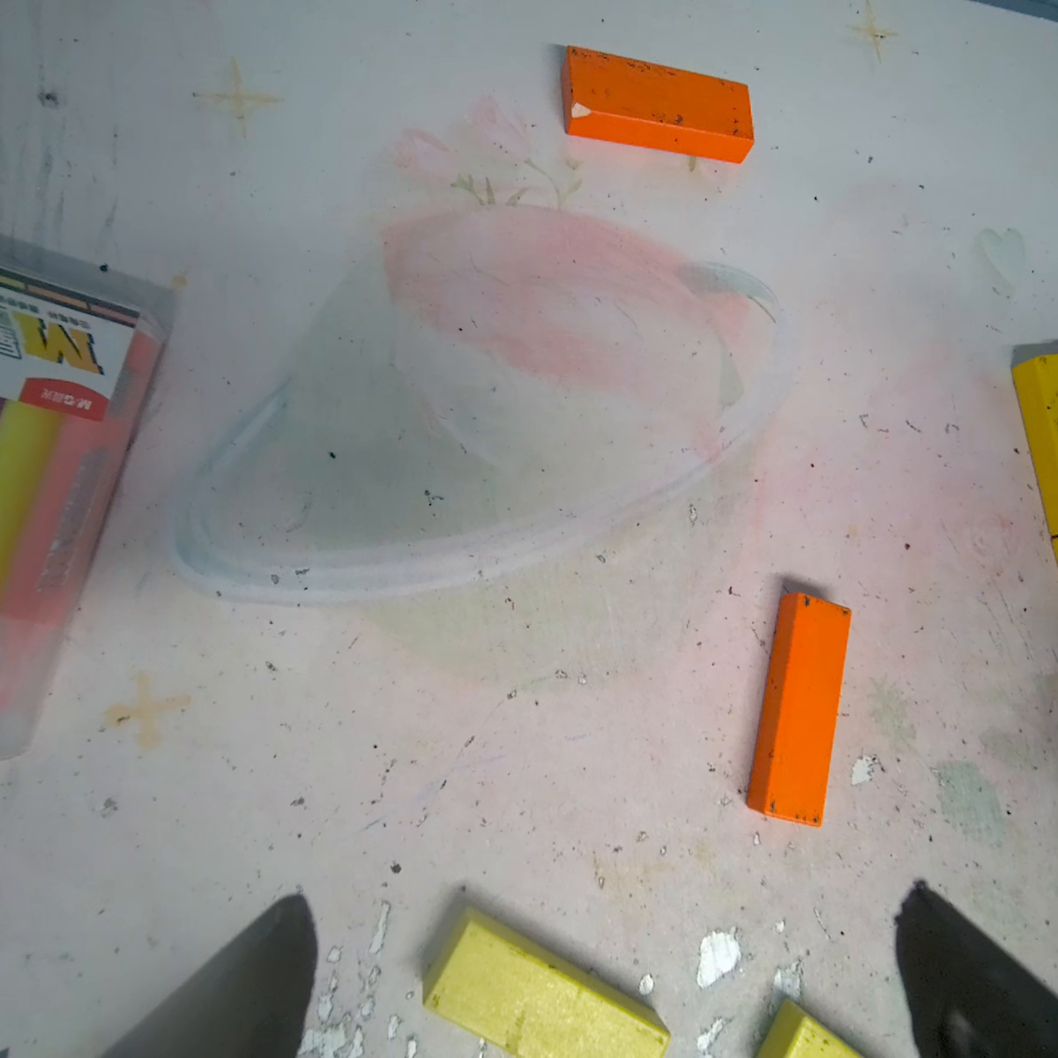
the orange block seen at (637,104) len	90 mm
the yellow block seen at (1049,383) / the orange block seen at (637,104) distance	248 mm
